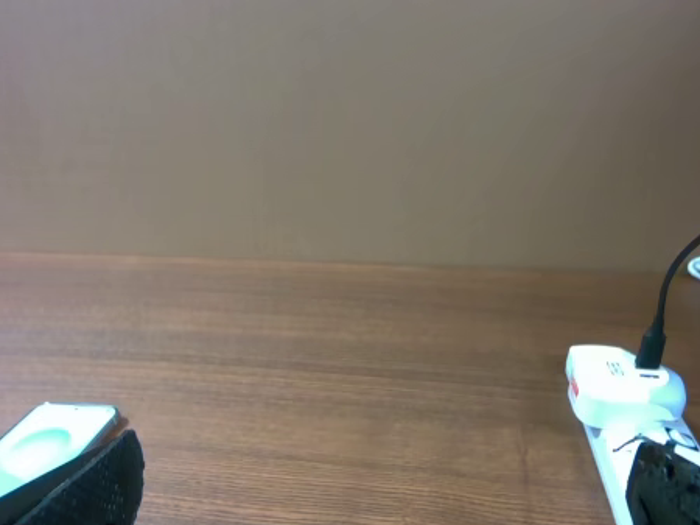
Measured against the claw, the phone at <61, 427> lies left.
The gripper's remaining advance to be level with the phone at <61, 427> is 21 centimetres.
